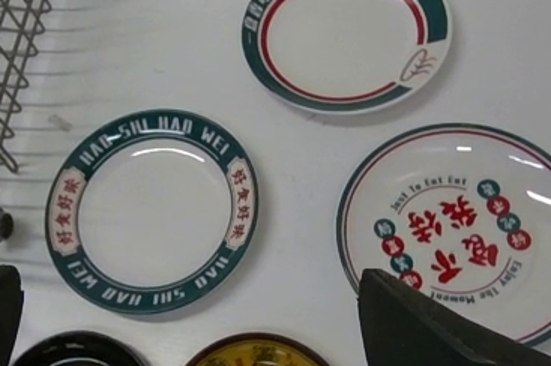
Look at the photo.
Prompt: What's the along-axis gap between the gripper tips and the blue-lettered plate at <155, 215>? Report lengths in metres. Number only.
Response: 0.261

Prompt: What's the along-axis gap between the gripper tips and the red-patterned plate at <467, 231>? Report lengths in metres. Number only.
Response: 0.217

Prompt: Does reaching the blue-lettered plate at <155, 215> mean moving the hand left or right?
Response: left

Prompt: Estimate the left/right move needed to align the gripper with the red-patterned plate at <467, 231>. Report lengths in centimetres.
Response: 21.8 to the right

